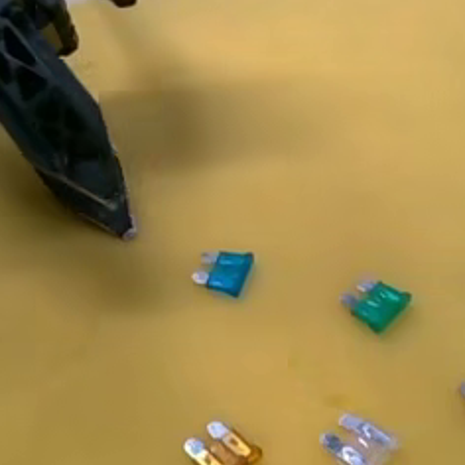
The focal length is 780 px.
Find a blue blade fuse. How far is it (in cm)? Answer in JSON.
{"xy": [365, 448], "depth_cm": 23.4}
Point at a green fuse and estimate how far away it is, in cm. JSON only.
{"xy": [379, 302], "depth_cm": 26.3}
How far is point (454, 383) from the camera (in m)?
0.251
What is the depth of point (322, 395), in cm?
25.1
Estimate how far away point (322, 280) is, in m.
0.281
